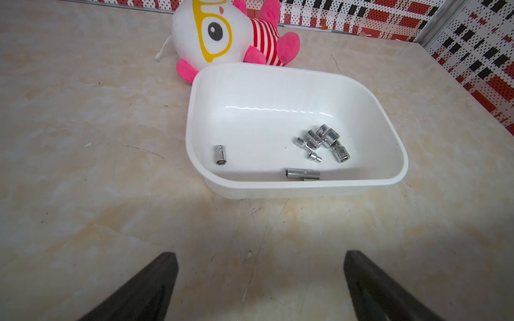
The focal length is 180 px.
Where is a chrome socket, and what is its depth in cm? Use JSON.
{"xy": [293, 173], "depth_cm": 23.6}
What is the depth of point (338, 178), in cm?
25.3
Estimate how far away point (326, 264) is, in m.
0.197
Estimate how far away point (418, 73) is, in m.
0.468
